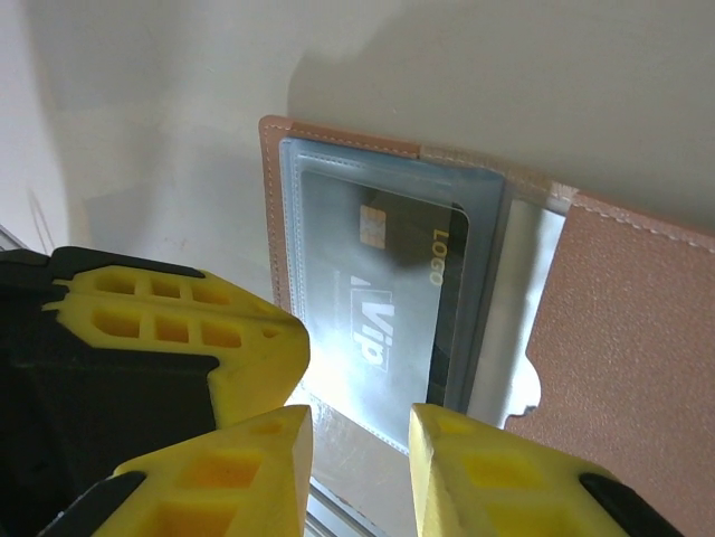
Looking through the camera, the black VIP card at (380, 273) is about 5.2 inches away.
